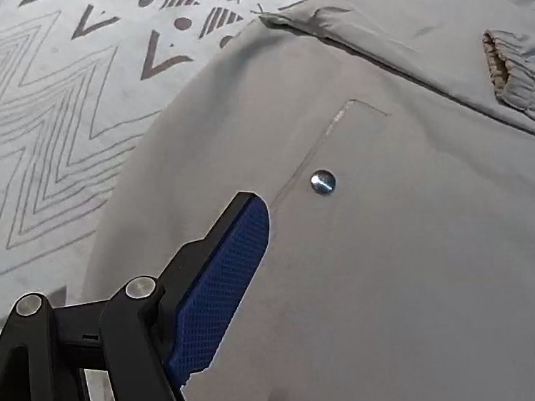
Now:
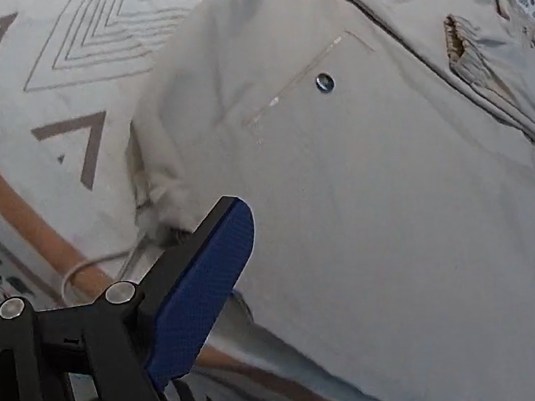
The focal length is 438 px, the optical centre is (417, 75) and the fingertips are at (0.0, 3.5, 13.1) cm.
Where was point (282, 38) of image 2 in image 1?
[263, 138]
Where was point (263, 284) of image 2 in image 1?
out of view
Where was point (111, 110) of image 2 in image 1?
[71, 283]
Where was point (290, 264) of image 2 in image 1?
out of view
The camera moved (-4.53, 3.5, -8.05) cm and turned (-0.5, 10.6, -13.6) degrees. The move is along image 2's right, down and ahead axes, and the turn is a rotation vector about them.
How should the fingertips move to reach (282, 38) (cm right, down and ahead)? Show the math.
In image 1: (263, 138)
Lens distortion: small
With the camera's turn undone = (263, 138) rotated by (0.5, -10.6, 13.6) degrees = (154, 88)
Parallax in x = 154 - 282 = -128 px
Pixels from centre = 154 - 417 = -263 px
Depth = (focal length * move right - pixels from centre * move ahead) / parallax = (438 * (-4.53) - (-263) * (-8.05)) / (-128) = (-1984.14 - 2117.15) / (-128) = -4101.29 / (-128) = 32.0 cm
Right of the camera ~ -10.2 cm
Down from the camera ~ -2.8 cm
Offset = (right, down, depth) - fingertips = (-10.2, -2.8, 32.0) - (0.0, 3.5, 13.1) = (-10.2, -6.3, 18.9) cm
Between the fingers? no
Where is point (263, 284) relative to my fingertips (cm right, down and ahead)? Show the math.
In image 1: out of view, so can't triangulate
Depth by eye ~ 17.4 cm
Right of the camera ~ -7.0 cm
Down from the camera ~ 9.5 cm
Offset = (right, down, depth) - fingertips = (-7.0, 9.5, 17.4) - (0.0, 3.5, 13.1) = (-7.0, 6.0, 4.3) cm
Between the fingers? no
